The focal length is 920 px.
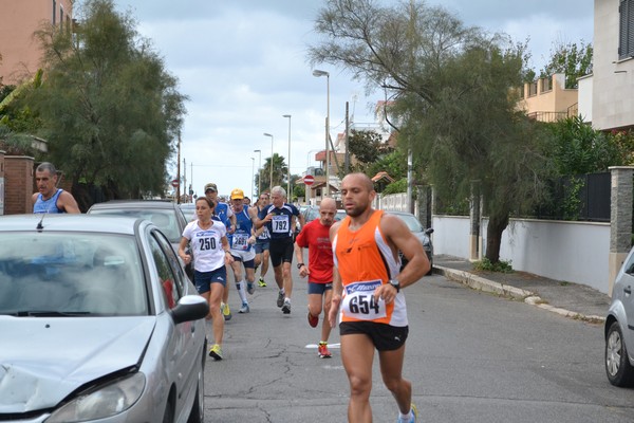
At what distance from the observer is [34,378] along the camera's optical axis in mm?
4266

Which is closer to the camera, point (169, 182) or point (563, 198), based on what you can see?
point (563, 198)

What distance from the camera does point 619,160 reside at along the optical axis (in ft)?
69.5

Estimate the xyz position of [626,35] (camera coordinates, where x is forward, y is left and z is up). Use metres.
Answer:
(22.88, -7.69, 4.37)

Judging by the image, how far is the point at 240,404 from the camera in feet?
25.9

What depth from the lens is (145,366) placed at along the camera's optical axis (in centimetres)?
452

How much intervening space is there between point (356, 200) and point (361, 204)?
0.05m

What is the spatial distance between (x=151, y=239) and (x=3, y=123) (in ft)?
92.9

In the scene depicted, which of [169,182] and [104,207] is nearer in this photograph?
[104,207]

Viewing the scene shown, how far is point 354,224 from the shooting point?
20.7 ft

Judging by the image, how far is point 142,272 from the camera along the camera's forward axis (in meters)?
5.56

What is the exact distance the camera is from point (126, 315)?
17.0 ft

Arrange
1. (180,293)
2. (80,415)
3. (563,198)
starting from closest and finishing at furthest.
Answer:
(80,415)
(180,293)
(563,198)

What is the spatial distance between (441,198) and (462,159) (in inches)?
60.8

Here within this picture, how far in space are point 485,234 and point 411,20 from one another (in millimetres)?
6876

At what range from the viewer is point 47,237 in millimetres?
5781

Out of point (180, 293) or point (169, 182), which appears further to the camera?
point (169, 182)

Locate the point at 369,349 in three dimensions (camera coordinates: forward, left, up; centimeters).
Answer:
(598, -34, -90)

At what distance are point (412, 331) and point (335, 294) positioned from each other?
21.0ft

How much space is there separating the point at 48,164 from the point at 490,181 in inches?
543

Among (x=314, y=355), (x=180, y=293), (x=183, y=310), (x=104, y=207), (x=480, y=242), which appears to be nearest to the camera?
(x=183, y=310)

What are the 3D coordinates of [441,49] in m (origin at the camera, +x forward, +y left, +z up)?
(23.20, -3.13, 4.09)

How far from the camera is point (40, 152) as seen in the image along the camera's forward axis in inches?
1281
